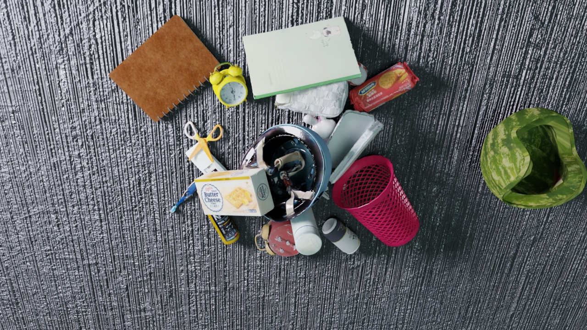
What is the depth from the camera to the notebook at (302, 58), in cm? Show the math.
Edge pixels: (247, 67), (352, 46)
Actual span across the view ≈ 25.2 cm
Span in pixels = √((352 − 247)² + (67 − 46)²) = 107 px
Focal length ≈ 420 px
Distance from the camera = focal length × actual span / span in pixels = 420 × 25.2 / 107 = 98.9 cm
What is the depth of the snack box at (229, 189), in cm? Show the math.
Edge pixels: (199, 197), (270, 191)
Actual span across the view ≈ 18.2 cm
Span in pixels = √((270 − 199)² + (197 − 191)²) = 71 px
Distance from the camera = focal length × actual span / span in pixels = 420 × 18.2 / 71 = 107.7 cm
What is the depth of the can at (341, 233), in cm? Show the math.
Edge pixels: (325, 222), (357, 249)
Actual span across the view ≈ 12.9 cm
Span in pixels = √((357 − 325)² + (249 − 222)²) = 42 px
Distance from the camera = focal length × actual span / span in pixels = 420 × 12.9 / 42 = 129.0 cm
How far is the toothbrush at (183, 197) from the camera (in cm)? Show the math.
Edge pixels: (195, 183), (171, 212)
Actual span across the view ≈ 10.7 cm
Span in pixels = √((195 − 171)² + (212 − 183)²) = 38 px
Distance from the camera = focal length × actual span / span in pixels = 420 × 10.7 / 38 = 118.3 cm
